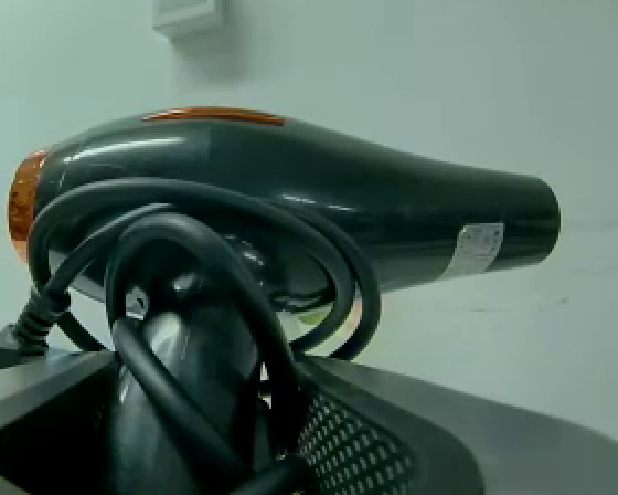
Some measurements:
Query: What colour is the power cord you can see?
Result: Black
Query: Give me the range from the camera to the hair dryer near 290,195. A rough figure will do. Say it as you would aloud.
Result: eleven centimetres
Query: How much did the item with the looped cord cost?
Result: I can't tell its price from the photo.
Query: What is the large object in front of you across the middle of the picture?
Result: A hair dryer
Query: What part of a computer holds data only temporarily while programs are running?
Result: RAM, its working memory
